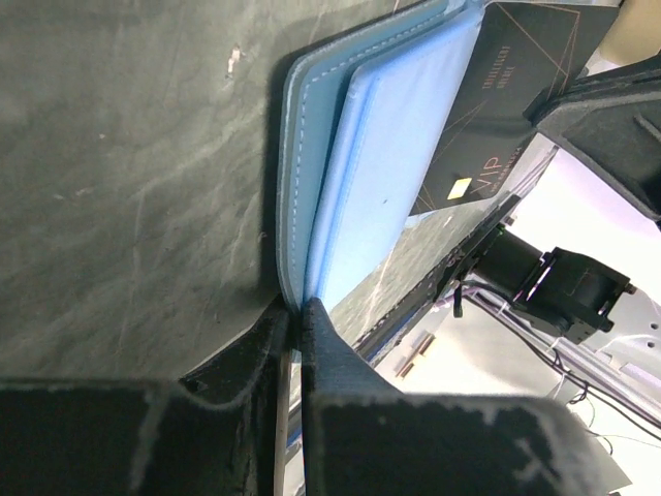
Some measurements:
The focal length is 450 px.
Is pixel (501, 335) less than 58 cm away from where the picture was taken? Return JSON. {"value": false}
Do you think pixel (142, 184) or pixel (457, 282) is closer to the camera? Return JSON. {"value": "pixel (142, 184)"}
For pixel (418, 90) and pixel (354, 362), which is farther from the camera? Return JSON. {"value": "pixel (418, 90)"}
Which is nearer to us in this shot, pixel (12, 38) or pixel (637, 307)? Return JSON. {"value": "pixel (12, 38)"}
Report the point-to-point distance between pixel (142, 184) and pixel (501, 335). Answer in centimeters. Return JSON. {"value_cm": 116.5}
